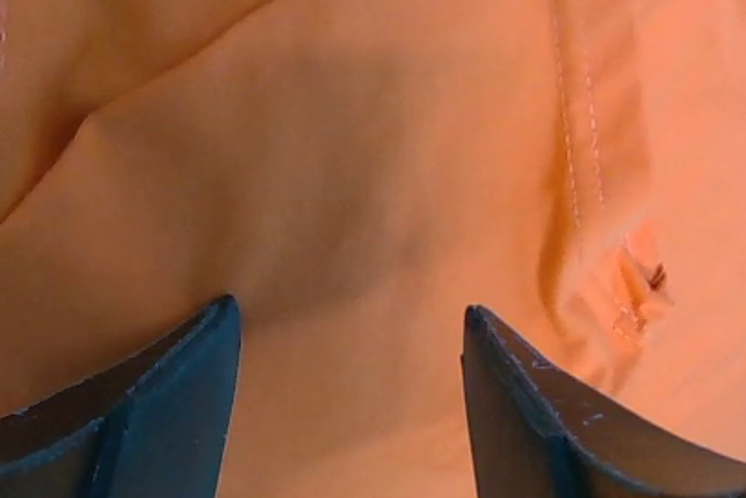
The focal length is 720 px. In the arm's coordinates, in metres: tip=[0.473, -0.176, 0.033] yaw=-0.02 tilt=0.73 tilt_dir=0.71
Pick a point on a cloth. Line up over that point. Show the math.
Cloth: at (369, 64)
Going straight down, the gripper lands at: (309, 286)
Error right in the image: about 0.014 m
Error up in the image: about 0.048 m
Image right, in the arm's axes = (cos(yaw), sin(yaw)) = (cos(-0.02), sin(-0.02)) = (1.000, -0.020)
Image up, in the arm's axes = (-sin(yaw), cos(yaw)) = (0.020, 1.000)
Move = error right * image right + error up * image up = 0.014 * (1.000, -0.020) + 0.048 * (0.020, 1.000) = (0.015, 0.048) m
New position = tip + move = (0.473, -0.176) + (0.015, 0.048) = (0.488, -0.128) m
Length of the move = sqrt(0.015^2 + 0.048^2) = 0.050 m
Already lined up (within 0.02 m)? 0.050 >= 0.02, so no
